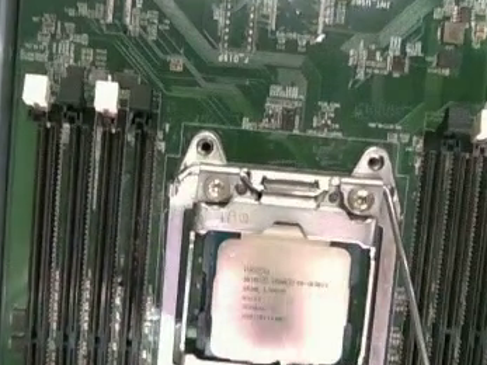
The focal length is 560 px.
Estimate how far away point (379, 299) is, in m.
0.187
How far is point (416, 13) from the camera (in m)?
0.183
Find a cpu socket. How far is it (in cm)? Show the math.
Position in the image: (278, 266)
Edges: (163, 279), (392, 298)
Size in the image = sqrt((392 - 163)^2 + (298 - 279)^2) = 230 px
Actual size ≈ 7.7 cm
Depth = focal length * actual size / size in the image = 560 * 7.7 / 230 = 18.7 cm
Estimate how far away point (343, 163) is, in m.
0.185
